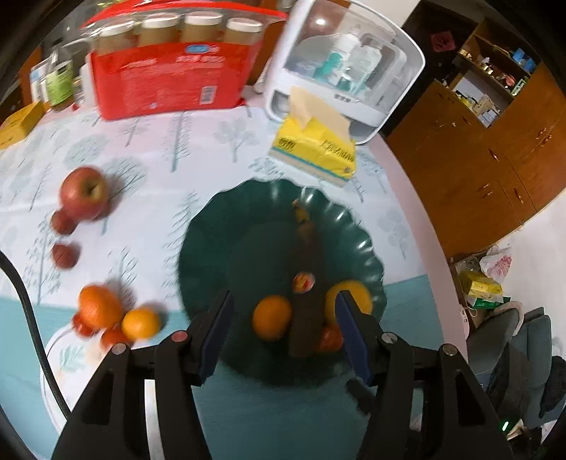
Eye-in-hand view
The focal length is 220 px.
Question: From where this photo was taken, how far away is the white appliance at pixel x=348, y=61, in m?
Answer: 0.306 m

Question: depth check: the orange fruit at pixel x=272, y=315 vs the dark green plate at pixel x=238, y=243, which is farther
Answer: The dark green plate

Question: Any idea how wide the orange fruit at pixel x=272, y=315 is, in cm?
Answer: 3.2 cm

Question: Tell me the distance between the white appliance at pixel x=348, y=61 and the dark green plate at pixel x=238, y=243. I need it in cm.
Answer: 40.4 cm

